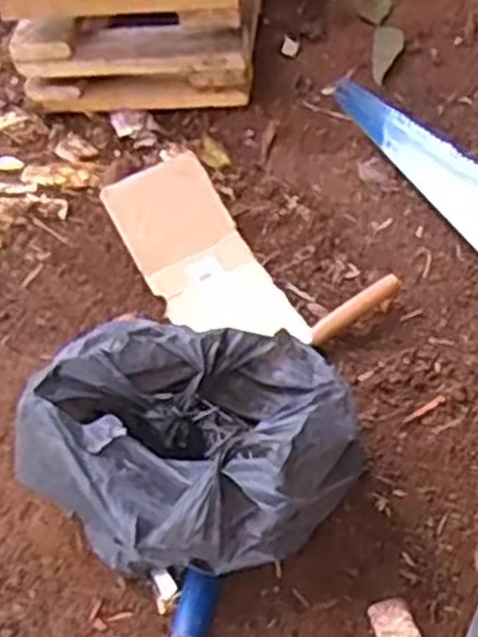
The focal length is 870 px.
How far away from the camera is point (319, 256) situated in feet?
2.81

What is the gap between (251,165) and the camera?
0.95 meters

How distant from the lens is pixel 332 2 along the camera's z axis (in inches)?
43.49

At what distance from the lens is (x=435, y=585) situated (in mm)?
622

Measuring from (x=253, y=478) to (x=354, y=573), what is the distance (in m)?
0.12

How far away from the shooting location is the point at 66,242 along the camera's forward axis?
3.012ft

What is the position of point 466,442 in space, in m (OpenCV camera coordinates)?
(0.184, 0.100, 0.684)

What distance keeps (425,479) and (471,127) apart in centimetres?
41.3

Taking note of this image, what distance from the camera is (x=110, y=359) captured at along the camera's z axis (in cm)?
65.9

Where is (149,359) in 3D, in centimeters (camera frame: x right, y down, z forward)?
(-6.8, 3.2, 68.7)

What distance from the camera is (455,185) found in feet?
2.82

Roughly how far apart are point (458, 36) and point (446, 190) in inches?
8.67

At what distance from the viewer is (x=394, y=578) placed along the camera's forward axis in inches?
24.79

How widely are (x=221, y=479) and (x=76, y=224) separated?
1.525 ft

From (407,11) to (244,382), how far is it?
21.98 inches

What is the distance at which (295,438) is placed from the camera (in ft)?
1.66

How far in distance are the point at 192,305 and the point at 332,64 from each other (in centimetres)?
36.8

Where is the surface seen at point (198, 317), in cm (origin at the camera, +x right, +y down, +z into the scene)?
(-3.7, 0.0, 83.7)
